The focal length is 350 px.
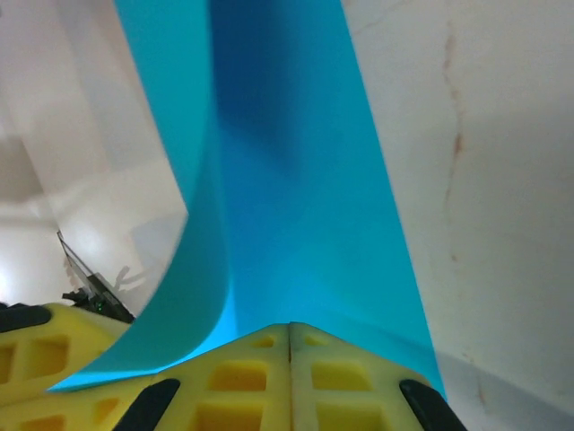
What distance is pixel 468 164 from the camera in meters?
0.063

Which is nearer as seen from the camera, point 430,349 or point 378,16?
point 378,16

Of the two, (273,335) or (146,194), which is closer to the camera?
(273,335)

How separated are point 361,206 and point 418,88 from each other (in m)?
0.030

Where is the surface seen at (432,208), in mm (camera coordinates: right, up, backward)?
(30, 1, -71)

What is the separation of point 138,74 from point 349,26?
0.114m

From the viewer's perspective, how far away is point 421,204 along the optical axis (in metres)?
0.073

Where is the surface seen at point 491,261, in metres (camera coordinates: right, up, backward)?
(0.039, -0.009, -0.066)

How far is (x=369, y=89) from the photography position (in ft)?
0.236

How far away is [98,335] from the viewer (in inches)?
3.77

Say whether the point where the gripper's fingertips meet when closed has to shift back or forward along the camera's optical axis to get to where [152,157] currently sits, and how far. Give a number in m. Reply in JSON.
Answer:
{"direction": "forward", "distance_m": 0.078}

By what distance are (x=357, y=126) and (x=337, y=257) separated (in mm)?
36

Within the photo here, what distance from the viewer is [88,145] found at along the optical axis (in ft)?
0.845

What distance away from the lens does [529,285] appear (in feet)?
0.205

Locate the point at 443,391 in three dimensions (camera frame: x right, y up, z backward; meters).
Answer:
(0.039, -0.044, -0.087)

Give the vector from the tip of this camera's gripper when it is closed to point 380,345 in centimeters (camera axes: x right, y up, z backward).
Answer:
(2.5, -0.3, -0.5)

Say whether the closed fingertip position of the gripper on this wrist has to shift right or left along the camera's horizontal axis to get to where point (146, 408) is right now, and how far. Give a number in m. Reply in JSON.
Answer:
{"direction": "left", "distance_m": 0.024}

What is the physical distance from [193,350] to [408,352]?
67 mm

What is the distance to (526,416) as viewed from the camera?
7.2cm

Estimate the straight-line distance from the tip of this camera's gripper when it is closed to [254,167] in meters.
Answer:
0.052

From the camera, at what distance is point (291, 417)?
0.055 meters

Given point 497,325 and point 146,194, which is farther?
point 146,194

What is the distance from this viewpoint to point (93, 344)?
0.094 m

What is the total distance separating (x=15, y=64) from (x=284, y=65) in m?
0.412

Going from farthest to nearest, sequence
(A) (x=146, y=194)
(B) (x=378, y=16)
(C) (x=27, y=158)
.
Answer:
(C) (x=27, y=158) > (A) (x=146, y=194) > (B) (x=378, y=16)

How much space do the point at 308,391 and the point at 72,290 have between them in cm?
76.2

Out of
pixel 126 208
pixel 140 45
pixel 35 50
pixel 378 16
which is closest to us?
pixel 378 16
